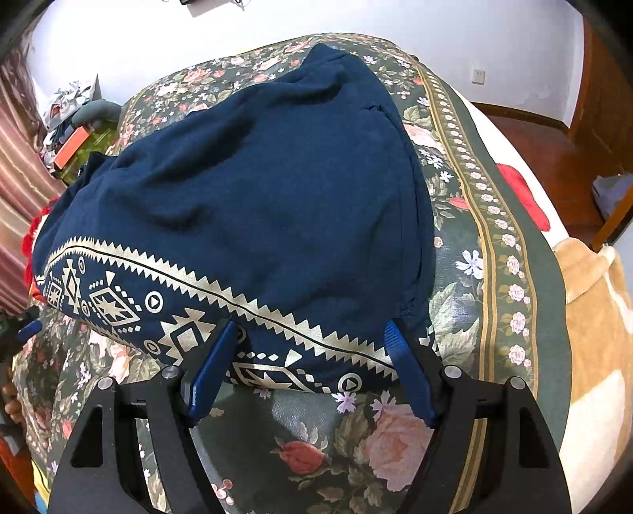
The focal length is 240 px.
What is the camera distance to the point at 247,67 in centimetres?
40.3

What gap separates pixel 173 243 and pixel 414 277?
0.401 feet

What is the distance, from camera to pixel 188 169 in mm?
124

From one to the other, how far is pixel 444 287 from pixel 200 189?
5.67 inches

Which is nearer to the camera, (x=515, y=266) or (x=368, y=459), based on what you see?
(x=368, y=459)

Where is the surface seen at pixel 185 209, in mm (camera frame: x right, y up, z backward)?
(-64, 27, -114)

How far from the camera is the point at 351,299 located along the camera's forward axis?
10.7cm

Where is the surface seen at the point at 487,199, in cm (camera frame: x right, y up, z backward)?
(14.2, 4.9, -15.2)

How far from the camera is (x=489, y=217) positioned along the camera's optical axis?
138 mm

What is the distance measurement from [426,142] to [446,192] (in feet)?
0.298

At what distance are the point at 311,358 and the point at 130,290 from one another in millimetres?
101

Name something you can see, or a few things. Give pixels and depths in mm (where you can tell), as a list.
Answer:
- tan blanket [594, 316]
- wooden floor [554, 157]
- large navy garment [253, 189]
- floral bedspread [395, 443]: 86 mm

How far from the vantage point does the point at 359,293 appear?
10.8 centimetres

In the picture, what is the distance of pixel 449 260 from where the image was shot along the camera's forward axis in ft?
0.410

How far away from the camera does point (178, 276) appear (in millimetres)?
107

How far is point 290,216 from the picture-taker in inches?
4.59

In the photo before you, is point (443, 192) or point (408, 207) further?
point (443, 192)

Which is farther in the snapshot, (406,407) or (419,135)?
(419,135)
